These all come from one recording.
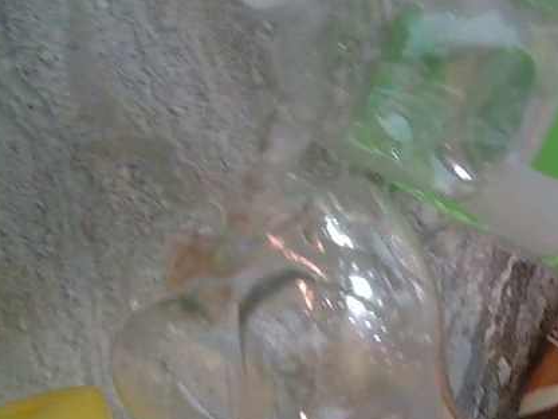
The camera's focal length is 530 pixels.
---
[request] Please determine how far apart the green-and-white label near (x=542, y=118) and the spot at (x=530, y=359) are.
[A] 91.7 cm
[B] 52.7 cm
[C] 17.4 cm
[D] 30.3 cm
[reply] [C] 17.4 cm
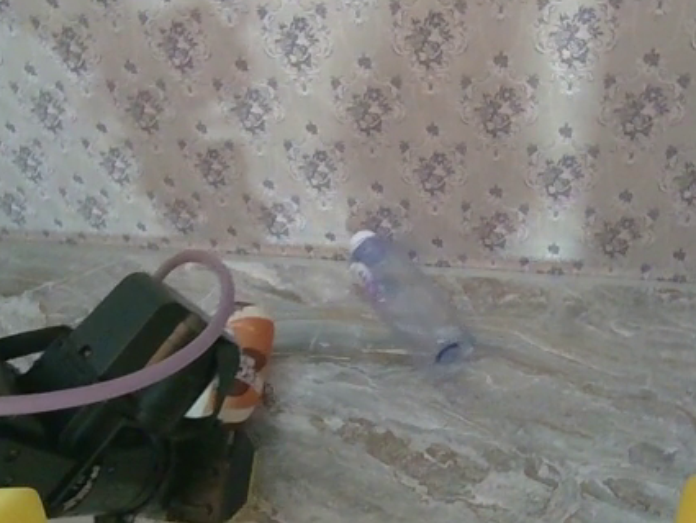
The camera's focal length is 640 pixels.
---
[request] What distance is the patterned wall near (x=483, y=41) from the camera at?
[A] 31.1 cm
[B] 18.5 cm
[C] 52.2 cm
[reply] [C] 52.2 cm
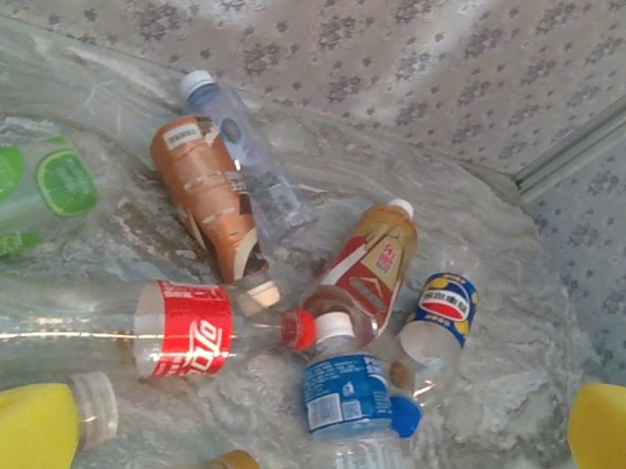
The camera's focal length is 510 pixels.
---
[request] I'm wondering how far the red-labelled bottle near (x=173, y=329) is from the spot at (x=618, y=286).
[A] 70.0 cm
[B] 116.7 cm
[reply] [A] 70.0 cm
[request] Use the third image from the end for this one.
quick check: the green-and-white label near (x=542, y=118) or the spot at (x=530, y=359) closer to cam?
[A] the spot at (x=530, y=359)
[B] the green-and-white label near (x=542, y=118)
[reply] [B] the green-and-white label near (x=542, y=118)
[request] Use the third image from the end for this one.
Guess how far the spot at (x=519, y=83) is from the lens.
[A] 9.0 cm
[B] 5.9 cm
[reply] [A] 9.0 cm
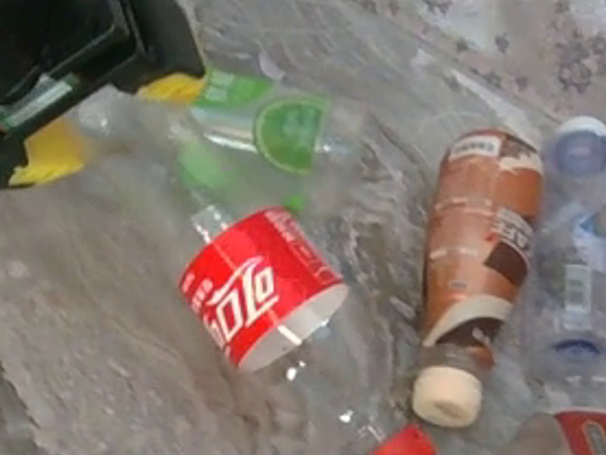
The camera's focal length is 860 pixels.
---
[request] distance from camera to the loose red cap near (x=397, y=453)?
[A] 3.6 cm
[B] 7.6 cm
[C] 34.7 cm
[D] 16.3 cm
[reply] [C] 34.7 cm
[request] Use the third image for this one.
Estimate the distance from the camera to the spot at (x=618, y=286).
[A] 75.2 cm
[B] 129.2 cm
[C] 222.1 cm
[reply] [A] 75.2 cm
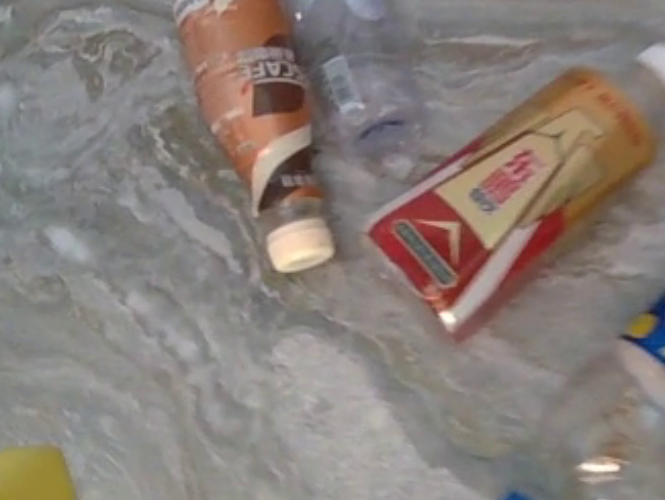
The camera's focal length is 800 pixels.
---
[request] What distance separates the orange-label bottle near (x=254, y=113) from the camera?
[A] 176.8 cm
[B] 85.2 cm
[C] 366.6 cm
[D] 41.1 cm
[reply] [D] 41.1 cm
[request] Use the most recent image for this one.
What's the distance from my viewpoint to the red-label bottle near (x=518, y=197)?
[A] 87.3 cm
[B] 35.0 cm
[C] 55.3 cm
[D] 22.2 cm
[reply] [B] 35.0 cm
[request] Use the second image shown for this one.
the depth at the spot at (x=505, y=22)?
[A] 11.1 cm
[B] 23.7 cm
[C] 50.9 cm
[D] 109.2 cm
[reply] [C] 50.9 cm
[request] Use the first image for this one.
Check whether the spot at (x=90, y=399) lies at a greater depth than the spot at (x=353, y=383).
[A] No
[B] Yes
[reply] [A] No
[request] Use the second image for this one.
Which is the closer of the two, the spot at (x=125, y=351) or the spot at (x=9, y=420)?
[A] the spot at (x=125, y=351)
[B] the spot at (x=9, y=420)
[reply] [B] the spot at (x=9, y=420)
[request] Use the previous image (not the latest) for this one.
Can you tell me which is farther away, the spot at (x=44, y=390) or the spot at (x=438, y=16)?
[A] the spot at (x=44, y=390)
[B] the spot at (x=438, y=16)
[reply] [B] the spot at (x=438, y=16)
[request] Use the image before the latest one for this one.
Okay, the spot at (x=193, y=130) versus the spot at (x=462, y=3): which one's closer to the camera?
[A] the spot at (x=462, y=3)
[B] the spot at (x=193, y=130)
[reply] [B] the spot at (x=193, y=130)
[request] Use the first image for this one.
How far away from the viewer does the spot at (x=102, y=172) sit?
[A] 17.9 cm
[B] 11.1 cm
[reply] [B] 11.1 cm
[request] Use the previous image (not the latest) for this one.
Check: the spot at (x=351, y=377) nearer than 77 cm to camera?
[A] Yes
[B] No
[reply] [A] Yes
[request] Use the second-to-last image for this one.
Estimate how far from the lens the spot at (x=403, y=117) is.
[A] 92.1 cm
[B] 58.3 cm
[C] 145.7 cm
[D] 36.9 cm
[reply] [B] 58.3 cm
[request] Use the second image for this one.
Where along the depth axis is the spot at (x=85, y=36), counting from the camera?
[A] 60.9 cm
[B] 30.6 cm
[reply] [A] 60.9 cm
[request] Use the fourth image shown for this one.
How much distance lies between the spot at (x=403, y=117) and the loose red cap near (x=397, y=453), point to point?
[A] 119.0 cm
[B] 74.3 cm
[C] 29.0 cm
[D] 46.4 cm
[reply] [C] 29.0 cm
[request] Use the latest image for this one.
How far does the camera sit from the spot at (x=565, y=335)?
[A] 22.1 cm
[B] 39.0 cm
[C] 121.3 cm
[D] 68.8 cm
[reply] [B] 39.0 cm
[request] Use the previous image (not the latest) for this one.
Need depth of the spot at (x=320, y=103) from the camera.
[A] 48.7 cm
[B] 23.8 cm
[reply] [A] 48.7 cm
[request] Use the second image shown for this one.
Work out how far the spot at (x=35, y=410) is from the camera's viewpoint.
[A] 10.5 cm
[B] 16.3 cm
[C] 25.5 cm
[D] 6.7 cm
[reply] [C] 25.5 cm
